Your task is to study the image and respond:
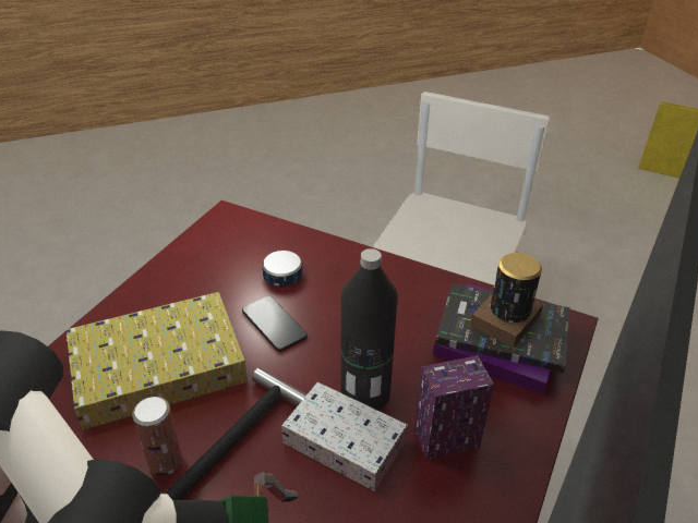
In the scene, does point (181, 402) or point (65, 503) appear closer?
point (65, 503)

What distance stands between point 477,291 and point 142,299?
67.7cm

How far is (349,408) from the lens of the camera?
3.531ft

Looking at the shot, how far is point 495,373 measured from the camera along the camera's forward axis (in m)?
1.18

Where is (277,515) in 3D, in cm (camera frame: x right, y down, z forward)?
(-10.6, 37.9, 97.9)

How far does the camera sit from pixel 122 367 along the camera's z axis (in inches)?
44.36

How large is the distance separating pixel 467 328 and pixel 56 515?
2.540 ft

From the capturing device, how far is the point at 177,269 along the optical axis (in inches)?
55.91

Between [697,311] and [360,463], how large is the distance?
83.57 inches

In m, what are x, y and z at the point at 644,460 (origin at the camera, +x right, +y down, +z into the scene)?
(0.233, 0.157, 0.520)

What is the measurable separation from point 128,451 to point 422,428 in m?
0.48

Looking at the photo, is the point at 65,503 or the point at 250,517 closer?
the point at 65,503

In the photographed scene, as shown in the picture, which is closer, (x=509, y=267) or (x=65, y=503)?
(x=65, y=503)

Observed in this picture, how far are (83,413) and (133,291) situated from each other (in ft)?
1.14

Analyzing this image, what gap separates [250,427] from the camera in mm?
1085

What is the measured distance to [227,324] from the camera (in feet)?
3.98

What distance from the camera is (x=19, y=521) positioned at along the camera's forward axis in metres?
0.92

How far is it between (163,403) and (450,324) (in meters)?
0.54

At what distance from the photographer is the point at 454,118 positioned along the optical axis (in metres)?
2.18

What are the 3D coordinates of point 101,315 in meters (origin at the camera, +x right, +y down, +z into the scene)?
(-0.490, 0.107, 1.308)

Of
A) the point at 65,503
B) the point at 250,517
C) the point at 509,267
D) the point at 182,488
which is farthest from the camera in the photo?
the point at 509,267

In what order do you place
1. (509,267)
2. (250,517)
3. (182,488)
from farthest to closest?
(509,267), (182,488), (250,517)

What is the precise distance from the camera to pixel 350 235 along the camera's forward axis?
9.763ft
